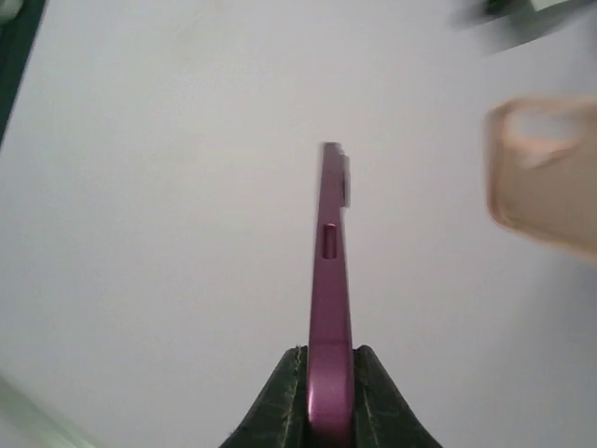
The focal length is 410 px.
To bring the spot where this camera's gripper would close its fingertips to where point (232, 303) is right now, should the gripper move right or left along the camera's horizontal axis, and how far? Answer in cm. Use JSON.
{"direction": "left", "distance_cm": 9.4}

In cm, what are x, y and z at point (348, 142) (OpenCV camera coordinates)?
(6.0, -9.7, 47.8)

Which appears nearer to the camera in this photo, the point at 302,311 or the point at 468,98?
the point at 468,98

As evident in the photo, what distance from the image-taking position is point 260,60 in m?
0.50

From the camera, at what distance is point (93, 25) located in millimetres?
565

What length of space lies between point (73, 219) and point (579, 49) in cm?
67.5

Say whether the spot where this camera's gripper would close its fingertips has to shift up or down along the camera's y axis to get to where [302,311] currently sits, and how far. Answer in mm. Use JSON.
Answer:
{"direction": "down", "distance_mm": 77}

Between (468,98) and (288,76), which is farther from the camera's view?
(288,76)

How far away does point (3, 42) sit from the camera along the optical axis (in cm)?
158.7

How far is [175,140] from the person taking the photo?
54.7cm

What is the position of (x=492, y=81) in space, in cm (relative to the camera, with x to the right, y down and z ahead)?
(20.9, -15.3, 42.1)

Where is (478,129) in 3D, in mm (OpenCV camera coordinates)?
(197, -104, 431)

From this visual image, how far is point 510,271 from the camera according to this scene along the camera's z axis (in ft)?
1.43

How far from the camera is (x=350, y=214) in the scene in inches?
19.07

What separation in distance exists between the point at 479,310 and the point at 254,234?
0.29 m

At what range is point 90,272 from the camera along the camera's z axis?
0.61 metres

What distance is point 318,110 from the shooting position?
1.596ft

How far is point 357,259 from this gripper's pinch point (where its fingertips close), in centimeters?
39.7

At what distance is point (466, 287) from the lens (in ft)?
1.48

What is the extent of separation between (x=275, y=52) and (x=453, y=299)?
36.4 cm

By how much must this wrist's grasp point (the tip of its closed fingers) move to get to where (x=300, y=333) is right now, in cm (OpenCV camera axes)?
(-0.3, 10.7, 42.7)

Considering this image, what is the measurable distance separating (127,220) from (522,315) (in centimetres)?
52.3

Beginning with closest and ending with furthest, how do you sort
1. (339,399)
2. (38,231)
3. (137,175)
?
(339,399) → (137,175) → (38,231)

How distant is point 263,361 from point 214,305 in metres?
0.10

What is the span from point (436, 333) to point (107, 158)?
19.53 inches

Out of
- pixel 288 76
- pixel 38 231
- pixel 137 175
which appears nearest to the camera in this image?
pixel 288 76

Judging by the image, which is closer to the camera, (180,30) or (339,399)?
(339,399)
